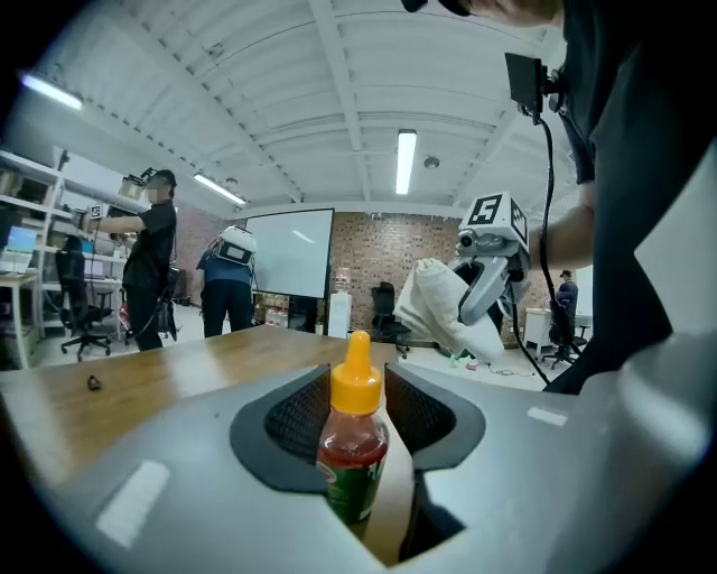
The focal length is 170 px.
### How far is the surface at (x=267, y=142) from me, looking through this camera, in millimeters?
That's 1950 mm.

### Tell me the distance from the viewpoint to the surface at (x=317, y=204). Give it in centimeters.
Depth: 361.6 cm.

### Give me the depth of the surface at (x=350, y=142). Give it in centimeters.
That's 204.3 cm.

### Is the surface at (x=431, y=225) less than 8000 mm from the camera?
yes

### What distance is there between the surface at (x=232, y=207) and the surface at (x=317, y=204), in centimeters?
Roughly 248.9 cm.

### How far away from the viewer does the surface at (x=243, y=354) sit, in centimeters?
39.3 cm.

